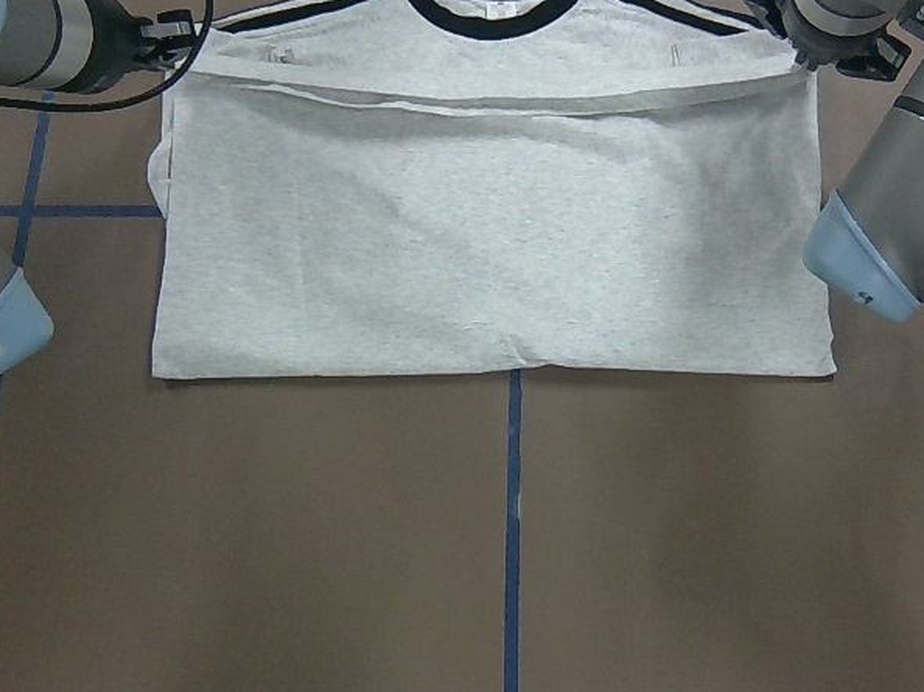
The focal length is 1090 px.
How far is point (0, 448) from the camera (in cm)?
82.2
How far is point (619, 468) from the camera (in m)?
0.823
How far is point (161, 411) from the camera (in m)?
0.833
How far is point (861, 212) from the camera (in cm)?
61.1
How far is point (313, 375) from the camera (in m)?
0.848
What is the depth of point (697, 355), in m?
0.838
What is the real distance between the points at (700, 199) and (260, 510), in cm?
42.5
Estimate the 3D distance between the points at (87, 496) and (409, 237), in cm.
31.6
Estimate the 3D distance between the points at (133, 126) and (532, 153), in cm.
34.2
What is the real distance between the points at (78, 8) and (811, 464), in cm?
59.6
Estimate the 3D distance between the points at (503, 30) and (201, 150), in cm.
27.8
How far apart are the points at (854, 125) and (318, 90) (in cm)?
45.6
